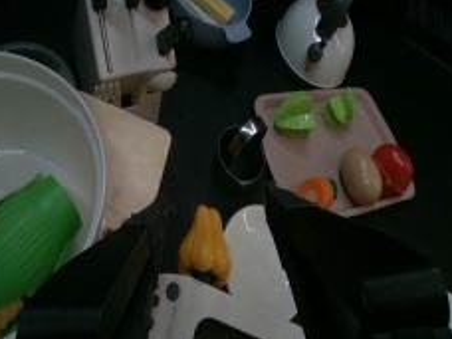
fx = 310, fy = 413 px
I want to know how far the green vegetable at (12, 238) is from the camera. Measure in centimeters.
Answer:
20.1 centimeters.
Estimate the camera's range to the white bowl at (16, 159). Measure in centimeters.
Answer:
26.9 centimeters.
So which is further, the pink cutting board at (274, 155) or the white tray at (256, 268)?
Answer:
The pink cutting board.
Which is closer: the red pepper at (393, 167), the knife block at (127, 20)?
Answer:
The knife block.
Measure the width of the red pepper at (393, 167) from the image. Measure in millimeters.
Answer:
39 millimeters.
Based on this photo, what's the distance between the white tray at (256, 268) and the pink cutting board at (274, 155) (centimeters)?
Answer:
12.1 centimeters.
